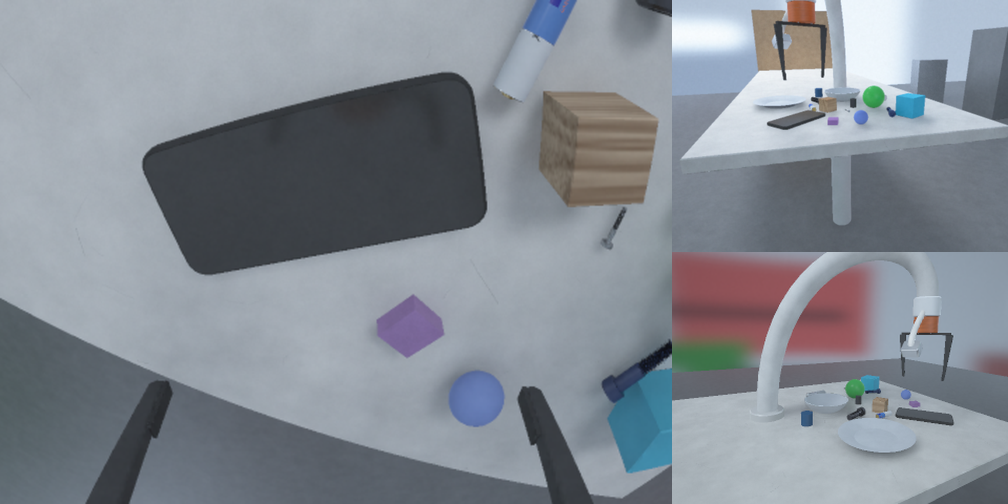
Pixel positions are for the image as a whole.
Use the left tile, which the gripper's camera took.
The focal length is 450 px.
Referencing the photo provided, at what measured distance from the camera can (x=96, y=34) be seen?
6.38 inches

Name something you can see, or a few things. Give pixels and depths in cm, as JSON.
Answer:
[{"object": "bolt", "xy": [614, 230], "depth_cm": 19.9}, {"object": "block", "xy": [409, 326], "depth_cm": 22.9}, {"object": "ball", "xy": [476, 397], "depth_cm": 23.9}, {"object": "phone", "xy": [323, 176], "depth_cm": 18.9}, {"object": "battery", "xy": [532, 47], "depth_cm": 14.7}]

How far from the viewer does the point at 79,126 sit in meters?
0.187

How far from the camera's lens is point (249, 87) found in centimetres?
17.6

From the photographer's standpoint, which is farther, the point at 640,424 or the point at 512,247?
the point at 640,424

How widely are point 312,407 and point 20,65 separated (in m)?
0.270

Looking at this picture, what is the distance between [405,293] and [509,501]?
1.960 meters

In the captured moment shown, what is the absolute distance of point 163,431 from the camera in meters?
1.471

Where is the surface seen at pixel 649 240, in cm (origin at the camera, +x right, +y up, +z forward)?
(17.2, 0.6, 20.6)

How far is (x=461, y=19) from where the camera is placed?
15.6 cm

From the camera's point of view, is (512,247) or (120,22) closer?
(120,22)

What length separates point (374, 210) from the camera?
197 millimetres

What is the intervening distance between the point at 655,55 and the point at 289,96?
0.543 feet

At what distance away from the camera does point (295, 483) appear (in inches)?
63.73

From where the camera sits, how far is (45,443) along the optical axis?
168.2cm

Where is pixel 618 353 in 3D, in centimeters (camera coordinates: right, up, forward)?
(18.7, -6.7, 25.5)

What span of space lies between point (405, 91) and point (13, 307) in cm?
146.8

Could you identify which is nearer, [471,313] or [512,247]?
[512,247]
